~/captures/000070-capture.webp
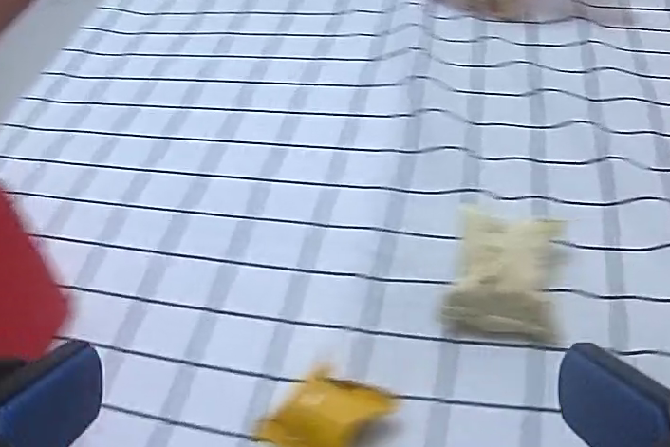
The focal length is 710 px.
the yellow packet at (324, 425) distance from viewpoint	32 centimetres
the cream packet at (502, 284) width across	5 centimetres
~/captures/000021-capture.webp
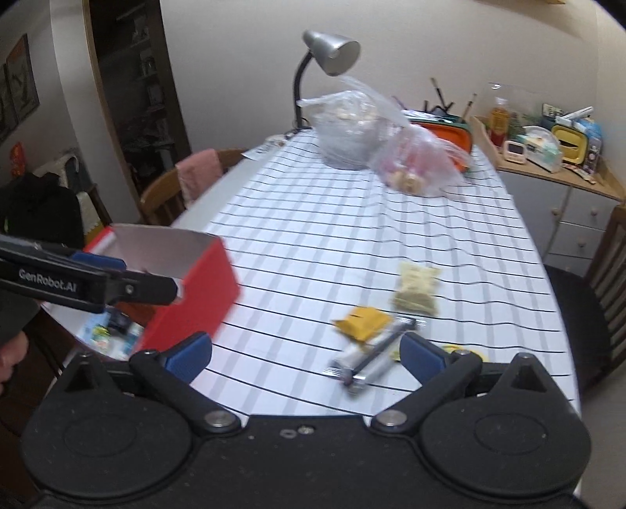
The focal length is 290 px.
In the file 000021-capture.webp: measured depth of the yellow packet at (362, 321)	35 centimetres
